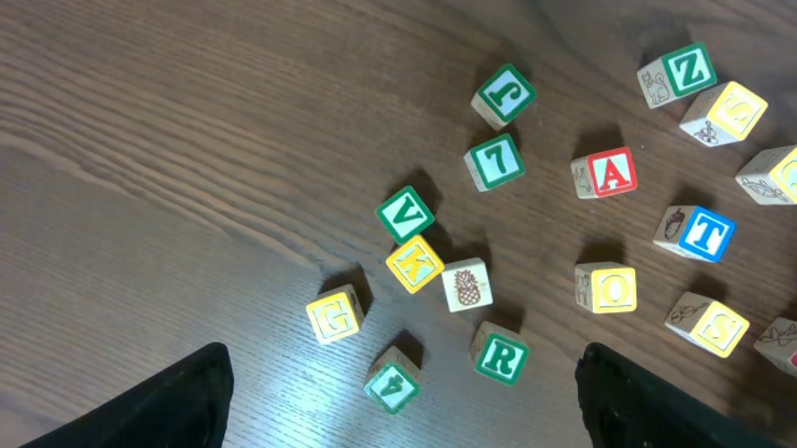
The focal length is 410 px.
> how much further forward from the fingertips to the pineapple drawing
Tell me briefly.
About 15.6 centimeters, forward only.
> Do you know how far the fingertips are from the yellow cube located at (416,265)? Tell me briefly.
Distance is 18.2 centimeters.
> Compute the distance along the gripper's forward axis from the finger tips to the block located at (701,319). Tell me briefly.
14.7 centimeters forward.
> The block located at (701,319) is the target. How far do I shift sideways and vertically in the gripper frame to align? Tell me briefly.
You'd move 20.5 centimeters right and 10.6 centimeters down.
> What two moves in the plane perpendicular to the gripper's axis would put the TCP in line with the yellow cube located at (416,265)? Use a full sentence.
It's 1.1 centimeters right and 7.5 centimeters down in the gripper's frame.
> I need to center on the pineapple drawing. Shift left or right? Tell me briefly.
Pretty sure it's right.
